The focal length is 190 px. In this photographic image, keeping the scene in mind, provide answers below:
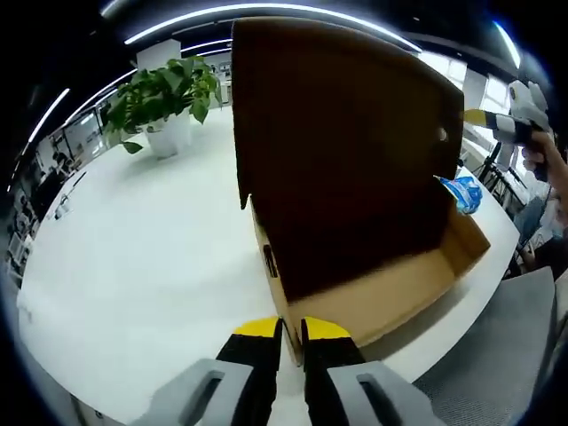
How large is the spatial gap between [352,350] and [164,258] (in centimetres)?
26.6

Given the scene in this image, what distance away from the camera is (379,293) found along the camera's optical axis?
194 mm

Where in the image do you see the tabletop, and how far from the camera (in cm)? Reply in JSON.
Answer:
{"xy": [150, 258], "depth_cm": 22.3}

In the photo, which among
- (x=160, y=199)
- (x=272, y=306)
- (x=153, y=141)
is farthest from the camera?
(x=153, y=141)

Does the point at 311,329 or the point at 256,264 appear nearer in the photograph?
the point at 311,329

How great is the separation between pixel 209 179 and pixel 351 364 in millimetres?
381

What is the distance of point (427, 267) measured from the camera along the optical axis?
8.56 inches

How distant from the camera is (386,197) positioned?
0.24 metres

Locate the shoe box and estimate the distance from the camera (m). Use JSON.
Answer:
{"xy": [373, 293], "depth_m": 0.194}

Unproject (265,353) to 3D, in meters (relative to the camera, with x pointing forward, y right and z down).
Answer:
(0.068, -0.012, 0.053)

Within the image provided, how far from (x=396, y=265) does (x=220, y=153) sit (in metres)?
0.45

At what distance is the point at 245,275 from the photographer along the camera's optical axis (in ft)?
0.72

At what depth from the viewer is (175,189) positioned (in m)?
0.33

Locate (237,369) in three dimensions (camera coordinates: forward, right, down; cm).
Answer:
(5.5, -2.1, 5.3)

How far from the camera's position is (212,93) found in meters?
0.39

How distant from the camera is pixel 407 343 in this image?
16.3cm

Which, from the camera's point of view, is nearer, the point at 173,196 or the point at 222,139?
the point at 173,196

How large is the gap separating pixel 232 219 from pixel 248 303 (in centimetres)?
13.5

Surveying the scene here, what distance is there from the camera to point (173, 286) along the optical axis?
0.659 ft
